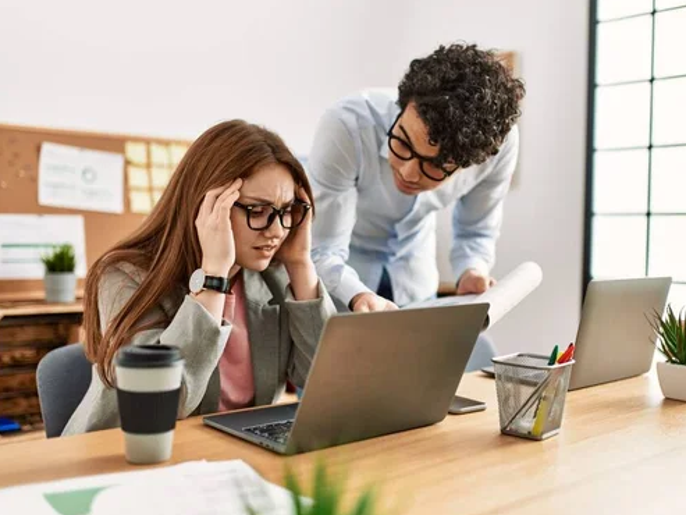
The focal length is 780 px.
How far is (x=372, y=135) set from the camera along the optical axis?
2063 mm

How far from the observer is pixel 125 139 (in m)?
3.75

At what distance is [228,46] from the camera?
4.12 m

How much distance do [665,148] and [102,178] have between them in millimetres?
2676

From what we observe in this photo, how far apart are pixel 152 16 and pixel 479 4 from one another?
1.78 metres

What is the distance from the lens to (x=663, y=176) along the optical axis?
12.2ft

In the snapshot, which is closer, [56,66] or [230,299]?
[230,299]

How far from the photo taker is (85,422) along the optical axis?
4.19 ft

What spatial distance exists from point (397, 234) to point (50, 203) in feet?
6.08

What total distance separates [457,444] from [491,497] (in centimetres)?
23

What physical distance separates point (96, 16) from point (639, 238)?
2.83 m

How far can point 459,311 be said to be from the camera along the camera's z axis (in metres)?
1.13

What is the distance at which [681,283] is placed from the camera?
367 cm

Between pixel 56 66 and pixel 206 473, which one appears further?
pixel 56 66

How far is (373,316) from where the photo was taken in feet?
3.33

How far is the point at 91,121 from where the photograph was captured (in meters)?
3.69

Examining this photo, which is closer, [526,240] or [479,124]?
[479,124]

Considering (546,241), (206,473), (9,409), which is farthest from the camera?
(546,241)

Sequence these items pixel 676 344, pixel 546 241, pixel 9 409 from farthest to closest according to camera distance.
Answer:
1. pixel 546 241
2. pixel 9 409
3. pixel 676 344

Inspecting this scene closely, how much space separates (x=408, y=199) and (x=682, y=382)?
101 centimetres

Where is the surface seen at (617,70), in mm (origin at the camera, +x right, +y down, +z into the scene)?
(1370, -936, 3842)

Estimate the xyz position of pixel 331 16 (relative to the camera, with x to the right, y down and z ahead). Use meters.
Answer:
(-0.06, -1.40, 4.53)

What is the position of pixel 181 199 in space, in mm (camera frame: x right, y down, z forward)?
(-313, -112, 1526)
